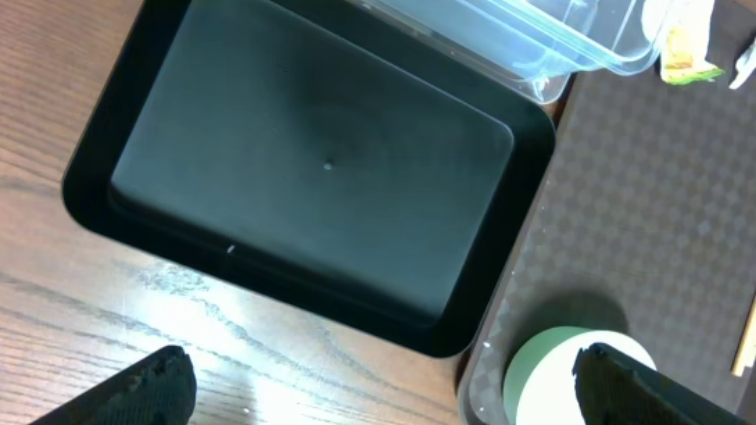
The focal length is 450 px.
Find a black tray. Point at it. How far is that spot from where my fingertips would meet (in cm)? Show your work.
Where the fingertips would meet: pixel (377, 369), depth ≈ 9.5 cm
Black tray: pixel (305, 159), depth ≈ 31.5 cm
Ahead = object depth − fingertip depth = 31.5 − 9.5 = 22.0 cm
Right of the fingertips ≈ -5.2 cm
Down from the fingertips ≈ -6.9 cm
Total distance = √(ahead² + right² + down²) = √(22.0² + (-5.2)² + (-6.9)²) = 23.6 cm
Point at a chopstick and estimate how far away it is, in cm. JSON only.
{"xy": [746, 353], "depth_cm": 40.8}
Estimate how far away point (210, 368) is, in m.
0.312
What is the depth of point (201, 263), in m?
0.299
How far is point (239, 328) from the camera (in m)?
0.314
